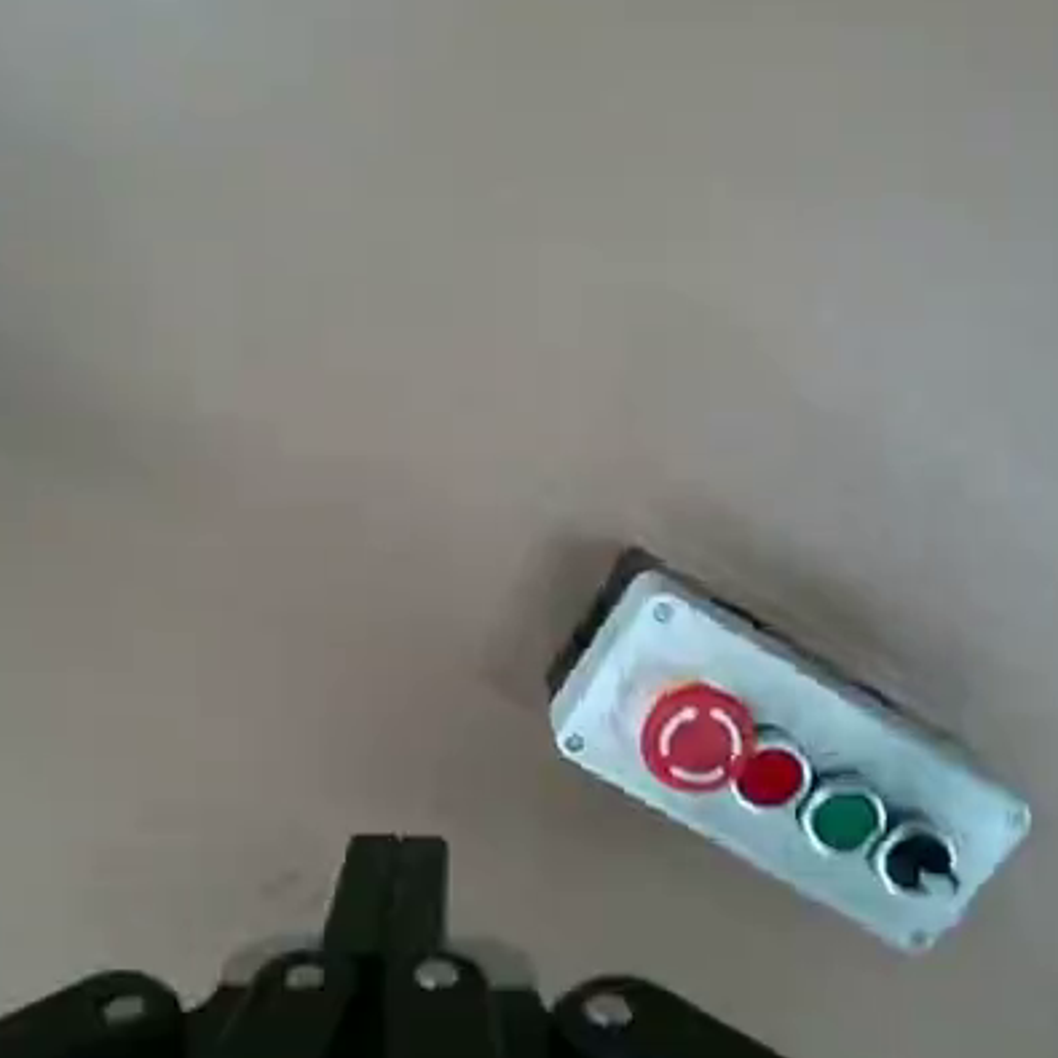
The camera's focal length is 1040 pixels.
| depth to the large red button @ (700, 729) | 34.9 cm. |
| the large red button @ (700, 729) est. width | 3.4 cm. |
